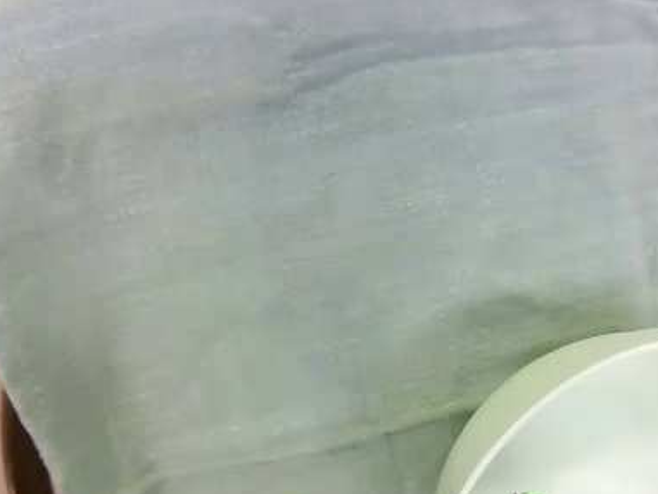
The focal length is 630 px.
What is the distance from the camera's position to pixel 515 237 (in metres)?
0.18

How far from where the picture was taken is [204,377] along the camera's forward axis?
0.554ft

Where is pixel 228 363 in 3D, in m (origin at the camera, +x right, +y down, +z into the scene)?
(-0.028, 0.032, 0.170)

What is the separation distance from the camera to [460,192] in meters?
0.17

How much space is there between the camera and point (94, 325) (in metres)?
0.16

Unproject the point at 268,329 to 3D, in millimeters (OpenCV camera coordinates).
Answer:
(-17, 22, 171)

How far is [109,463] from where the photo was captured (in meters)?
0.17

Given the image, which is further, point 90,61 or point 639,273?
point 639,273

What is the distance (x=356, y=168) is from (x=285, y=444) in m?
0.08

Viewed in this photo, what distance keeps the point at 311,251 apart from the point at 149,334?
5.0cm

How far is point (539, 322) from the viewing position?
186 millimetres

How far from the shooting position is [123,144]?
15.7 centimetres

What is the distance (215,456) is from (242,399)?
0.02 metres

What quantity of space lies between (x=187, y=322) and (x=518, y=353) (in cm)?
10.0

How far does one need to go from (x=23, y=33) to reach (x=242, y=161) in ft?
0.23

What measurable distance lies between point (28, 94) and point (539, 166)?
0.473 feet

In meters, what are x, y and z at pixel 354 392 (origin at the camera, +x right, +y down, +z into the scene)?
(0.007, 0.042, 0.179)

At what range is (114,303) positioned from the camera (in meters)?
0.16

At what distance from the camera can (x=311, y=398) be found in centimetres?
17.6

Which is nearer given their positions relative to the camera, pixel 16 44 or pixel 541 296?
pixel 16 44
